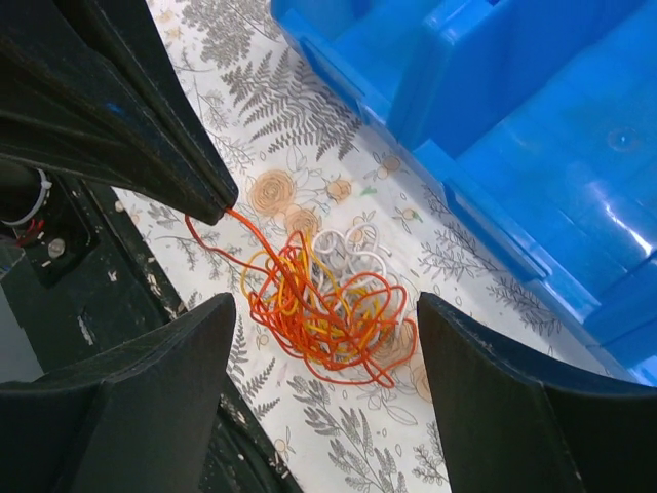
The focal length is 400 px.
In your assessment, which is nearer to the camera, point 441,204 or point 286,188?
point 441,204

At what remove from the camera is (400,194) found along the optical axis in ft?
0.964

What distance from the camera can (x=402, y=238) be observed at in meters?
0.285

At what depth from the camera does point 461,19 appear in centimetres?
18.6

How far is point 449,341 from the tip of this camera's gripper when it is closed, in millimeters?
51

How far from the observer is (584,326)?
0.622ft

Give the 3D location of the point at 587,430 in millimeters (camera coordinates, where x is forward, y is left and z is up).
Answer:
(52, -34, -24)

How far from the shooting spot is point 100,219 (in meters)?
0.387

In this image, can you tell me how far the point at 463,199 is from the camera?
0.226 metres

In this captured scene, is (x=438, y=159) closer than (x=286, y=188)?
Yes

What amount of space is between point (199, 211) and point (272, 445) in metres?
0.210

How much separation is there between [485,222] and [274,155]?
185 millimetres

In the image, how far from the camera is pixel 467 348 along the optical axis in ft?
0.316

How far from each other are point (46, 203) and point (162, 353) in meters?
0.396

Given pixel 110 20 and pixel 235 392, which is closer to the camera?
pixel 110 20

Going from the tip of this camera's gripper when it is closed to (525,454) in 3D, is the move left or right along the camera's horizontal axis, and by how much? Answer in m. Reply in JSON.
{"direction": "right", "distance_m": 0.035}

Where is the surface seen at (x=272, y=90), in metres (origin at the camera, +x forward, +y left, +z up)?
(0.354, 0.050, 0.141)

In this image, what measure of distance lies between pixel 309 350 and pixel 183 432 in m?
0.167

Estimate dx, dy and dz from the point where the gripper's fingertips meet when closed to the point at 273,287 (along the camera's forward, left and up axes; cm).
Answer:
(15.6, 4.0, -0.8)

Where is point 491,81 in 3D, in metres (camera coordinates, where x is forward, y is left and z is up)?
(0.230, -0.093, 0.097)

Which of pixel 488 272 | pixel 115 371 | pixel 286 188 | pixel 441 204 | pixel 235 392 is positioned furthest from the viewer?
pixel 286 188

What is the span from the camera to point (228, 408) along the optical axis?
303 mm

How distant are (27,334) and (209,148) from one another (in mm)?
365

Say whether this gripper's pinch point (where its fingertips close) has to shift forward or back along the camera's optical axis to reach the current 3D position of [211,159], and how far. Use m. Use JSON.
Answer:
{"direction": "back", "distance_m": 0.021}

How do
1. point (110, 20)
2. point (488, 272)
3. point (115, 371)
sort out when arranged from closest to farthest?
point (115, 371), point (110, 20), point (488, 272)

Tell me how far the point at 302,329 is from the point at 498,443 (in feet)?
0.628

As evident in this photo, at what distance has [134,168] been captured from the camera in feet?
0.421
